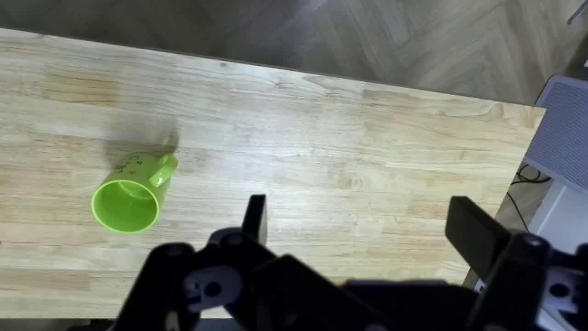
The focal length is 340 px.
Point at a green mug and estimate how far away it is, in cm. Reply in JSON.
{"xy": [127, 198], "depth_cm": 52.7}
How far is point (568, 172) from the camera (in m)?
1.23
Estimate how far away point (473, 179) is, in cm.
63.7
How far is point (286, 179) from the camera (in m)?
0.58
